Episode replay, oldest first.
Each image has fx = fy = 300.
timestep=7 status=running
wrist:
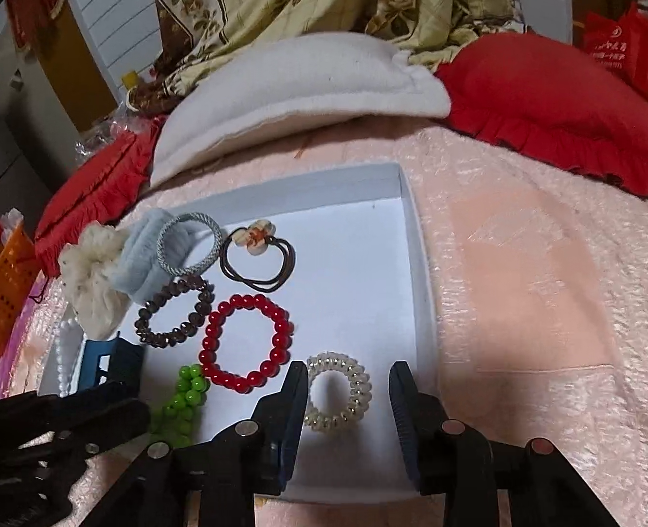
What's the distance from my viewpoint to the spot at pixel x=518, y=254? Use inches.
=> Around 6.3 inches.
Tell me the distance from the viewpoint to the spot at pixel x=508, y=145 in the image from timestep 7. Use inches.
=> Around 9.3 inches.
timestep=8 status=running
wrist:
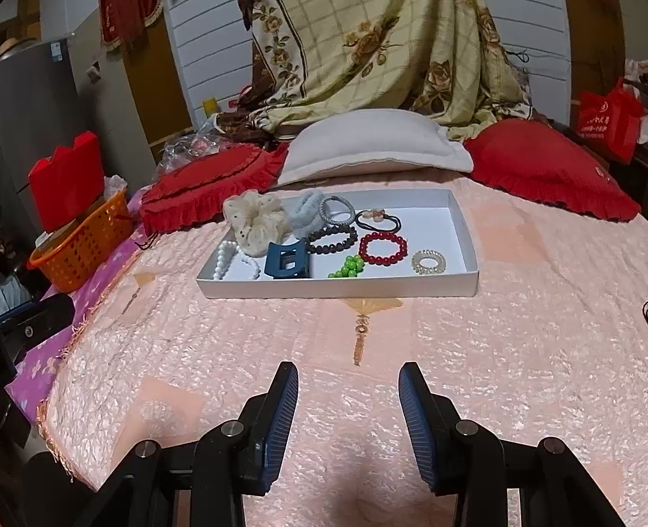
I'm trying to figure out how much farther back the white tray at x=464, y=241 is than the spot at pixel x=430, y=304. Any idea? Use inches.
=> Around 1.9 inches.
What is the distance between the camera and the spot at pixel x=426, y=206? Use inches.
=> Around 17.7 inches.
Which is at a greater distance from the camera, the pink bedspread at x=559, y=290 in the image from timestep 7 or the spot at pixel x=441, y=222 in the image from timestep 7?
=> The spot at pixel x=441, y=222 in the image from timestep 7.
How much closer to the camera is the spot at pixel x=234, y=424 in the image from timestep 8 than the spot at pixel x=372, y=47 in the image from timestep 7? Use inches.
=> 9.1 inches.
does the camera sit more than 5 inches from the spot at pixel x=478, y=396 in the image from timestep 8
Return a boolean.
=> True
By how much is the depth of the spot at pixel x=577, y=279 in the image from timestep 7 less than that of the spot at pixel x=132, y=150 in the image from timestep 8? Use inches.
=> 50.7 inches.
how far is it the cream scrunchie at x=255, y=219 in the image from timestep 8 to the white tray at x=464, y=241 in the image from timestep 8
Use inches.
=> Around 11.7 inches.
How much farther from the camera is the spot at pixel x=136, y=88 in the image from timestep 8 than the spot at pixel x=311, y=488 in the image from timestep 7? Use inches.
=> 41.4 inches.
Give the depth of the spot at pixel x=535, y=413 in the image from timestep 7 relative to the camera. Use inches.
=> Around 4.1 inches.
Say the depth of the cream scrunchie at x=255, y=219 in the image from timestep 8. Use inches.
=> Around 17.5 inches.
